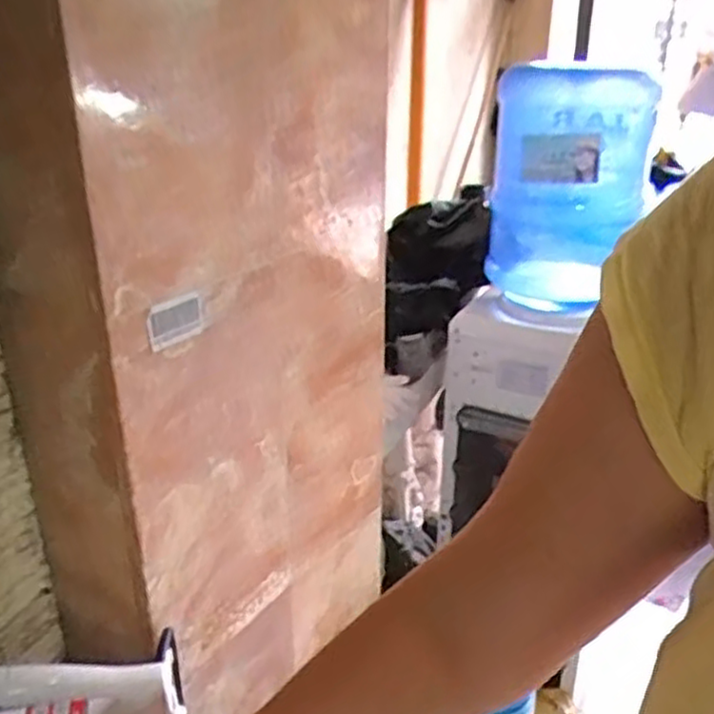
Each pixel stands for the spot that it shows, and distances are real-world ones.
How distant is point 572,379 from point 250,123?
0.452 m

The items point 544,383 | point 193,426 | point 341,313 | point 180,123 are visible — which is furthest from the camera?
point 544,383

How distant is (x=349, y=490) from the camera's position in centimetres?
94.3

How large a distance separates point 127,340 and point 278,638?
1.530 feet

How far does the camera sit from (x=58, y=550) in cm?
76.0

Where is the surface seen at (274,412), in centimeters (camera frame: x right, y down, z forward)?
(-8.6, 5.8, 77.0)

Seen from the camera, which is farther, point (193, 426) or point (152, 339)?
point (193, 426)

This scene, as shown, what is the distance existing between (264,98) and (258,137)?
0.036 meters

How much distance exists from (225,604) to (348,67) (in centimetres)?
57.8

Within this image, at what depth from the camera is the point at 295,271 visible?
0.758 m

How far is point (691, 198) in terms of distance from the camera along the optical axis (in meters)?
0.238

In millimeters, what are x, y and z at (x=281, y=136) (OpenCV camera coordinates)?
(-71, -207, 695)

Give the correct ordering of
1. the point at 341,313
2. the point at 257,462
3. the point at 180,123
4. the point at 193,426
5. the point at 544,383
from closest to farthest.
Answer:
1. the point at 180,123
2. the point at 193,426
3. the point at 257,462
4. the point at 341,313
5. the point at 544,383

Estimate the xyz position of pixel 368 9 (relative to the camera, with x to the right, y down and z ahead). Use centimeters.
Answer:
(1.3, -36.8, 78.4)

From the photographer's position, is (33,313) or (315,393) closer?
(33,313)

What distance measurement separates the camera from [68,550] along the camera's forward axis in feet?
2.459

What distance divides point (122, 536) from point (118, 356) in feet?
0.587

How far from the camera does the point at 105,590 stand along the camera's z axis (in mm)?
716

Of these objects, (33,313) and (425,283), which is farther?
(425,283)

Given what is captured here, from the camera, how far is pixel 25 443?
2.406ft

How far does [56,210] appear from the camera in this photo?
1.816 feet

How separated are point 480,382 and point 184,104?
0.889 m

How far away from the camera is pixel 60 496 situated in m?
0.727
